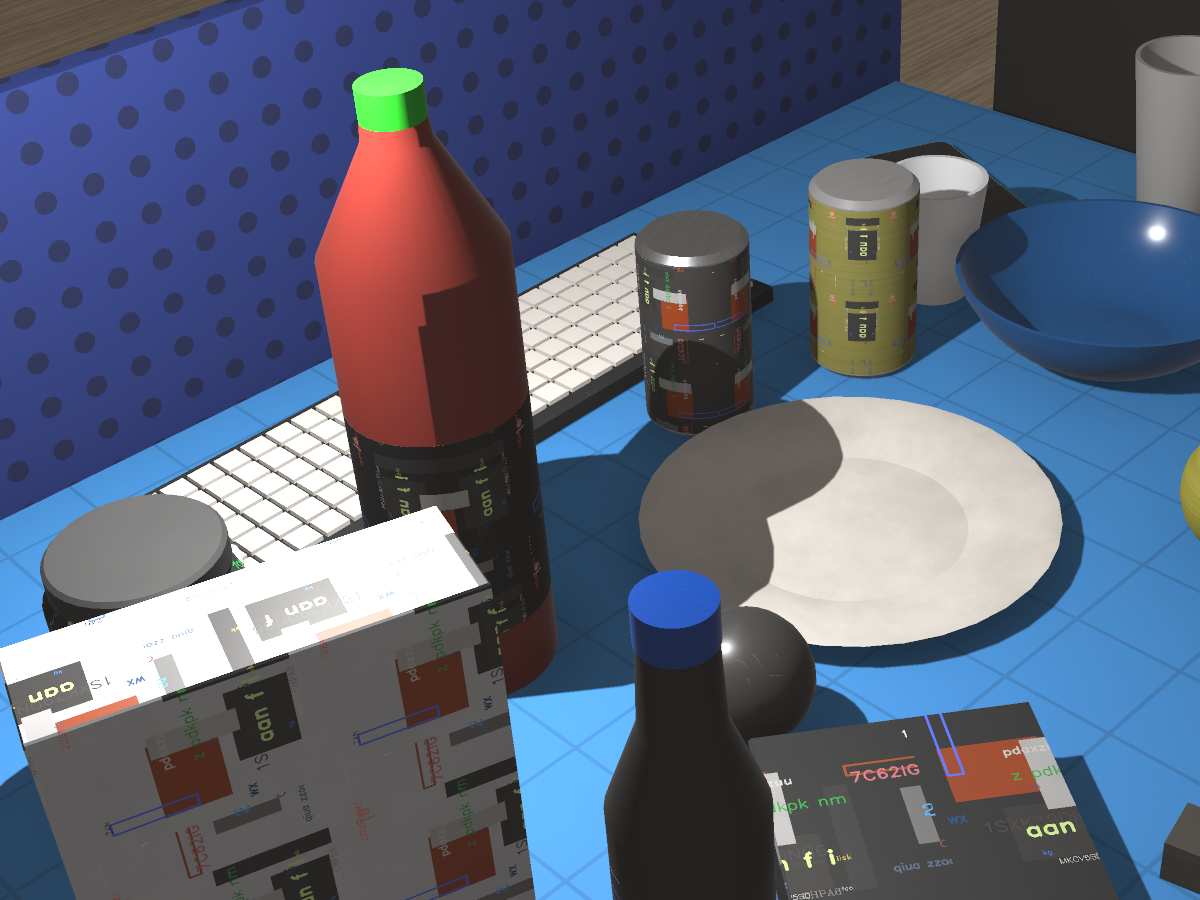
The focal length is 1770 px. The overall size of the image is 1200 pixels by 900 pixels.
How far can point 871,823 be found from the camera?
2.473 feet

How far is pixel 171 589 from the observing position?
29.20 inches

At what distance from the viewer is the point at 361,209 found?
75.3 centimetres

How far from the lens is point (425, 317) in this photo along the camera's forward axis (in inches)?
29.85

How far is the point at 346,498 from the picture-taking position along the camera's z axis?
1010 mm

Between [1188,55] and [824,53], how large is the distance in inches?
11.67

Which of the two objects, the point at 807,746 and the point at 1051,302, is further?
the point at 1051,302

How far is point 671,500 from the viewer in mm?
989

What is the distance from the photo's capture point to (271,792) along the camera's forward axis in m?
0.654

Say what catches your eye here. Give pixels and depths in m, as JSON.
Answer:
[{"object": "can", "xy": [863, 266], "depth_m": 1.054}, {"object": "bottle", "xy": [685, 761], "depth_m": 0.591}]

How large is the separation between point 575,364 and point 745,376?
0.389ft

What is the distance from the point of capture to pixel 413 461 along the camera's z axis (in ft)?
2.626

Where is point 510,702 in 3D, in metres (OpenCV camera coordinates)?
(-0.045, 0.126, 0.880)

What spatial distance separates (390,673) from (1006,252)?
0.640 m

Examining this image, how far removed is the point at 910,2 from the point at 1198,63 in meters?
2.429

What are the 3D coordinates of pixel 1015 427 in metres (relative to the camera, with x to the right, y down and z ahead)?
(0.245, -0.013, 1.045)

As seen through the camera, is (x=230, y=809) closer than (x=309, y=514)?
Yes
